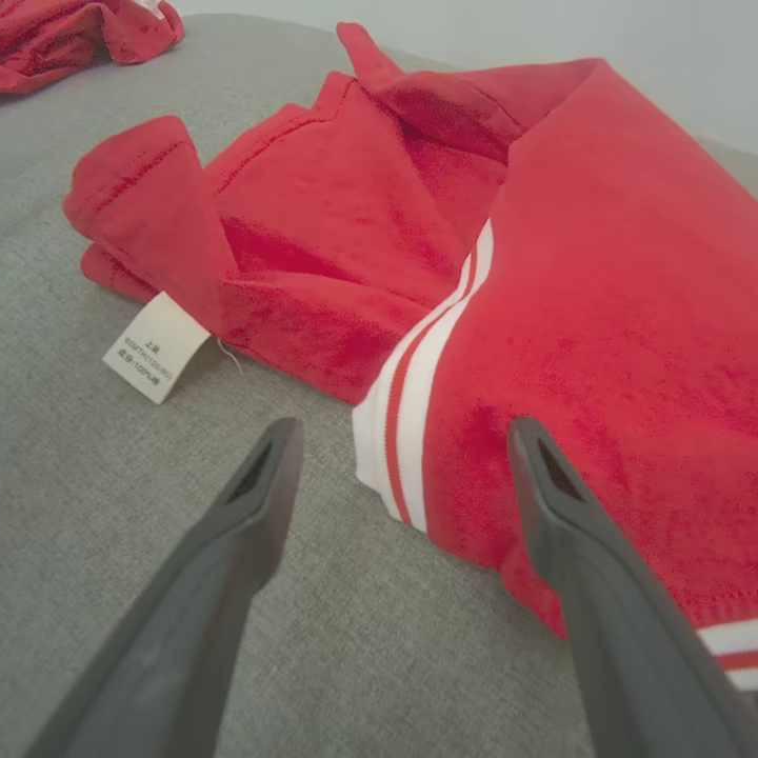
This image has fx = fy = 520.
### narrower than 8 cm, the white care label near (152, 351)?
yep

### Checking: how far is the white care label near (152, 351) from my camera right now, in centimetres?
18.3 cm

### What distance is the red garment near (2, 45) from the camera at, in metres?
0.339 m

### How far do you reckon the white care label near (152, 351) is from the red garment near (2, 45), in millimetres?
327 mm

